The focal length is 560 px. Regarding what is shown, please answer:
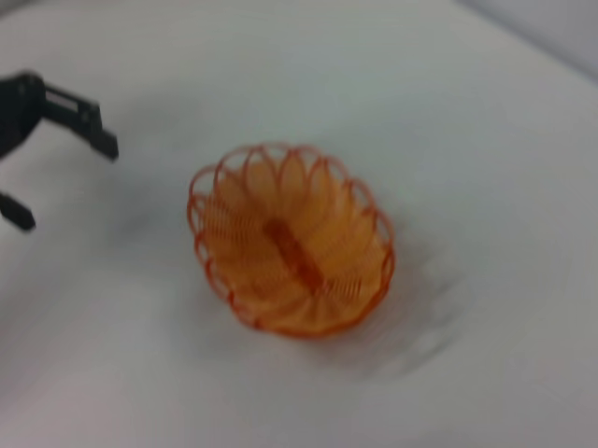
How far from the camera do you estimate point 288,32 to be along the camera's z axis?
58.8 cm

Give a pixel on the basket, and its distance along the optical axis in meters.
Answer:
(294, 252), 0.417 meters

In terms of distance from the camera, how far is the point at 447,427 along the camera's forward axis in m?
0.33

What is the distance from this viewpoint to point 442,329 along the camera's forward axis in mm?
362

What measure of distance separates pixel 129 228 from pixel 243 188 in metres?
0.10

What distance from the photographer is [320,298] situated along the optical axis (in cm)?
38.9

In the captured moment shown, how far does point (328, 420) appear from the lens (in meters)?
0.34

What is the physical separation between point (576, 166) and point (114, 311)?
0.36m

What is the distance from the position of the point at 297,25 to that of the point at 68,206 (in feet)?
0.96

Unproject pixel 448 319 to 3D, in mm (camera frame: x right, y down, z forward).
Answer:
(92, 61, 365)

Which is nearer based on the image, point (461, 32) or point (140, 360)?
point (140, 360)

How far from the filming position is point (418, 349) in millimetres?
357

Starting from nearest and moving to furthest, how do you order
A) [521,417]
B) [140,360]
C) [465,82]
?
1. [521,417]
2. [140,360]
3. [465,82]

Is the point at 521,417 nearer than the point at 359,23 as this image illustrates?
Yes

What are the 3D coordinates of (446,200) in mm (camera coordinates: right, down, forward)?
(105, -19, 422)

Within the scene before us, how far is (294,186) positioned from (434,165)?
0.362 feet

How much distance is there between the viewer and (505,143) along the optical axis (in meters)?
0.44

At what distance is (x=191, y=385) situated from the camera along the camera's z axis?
1.239ft
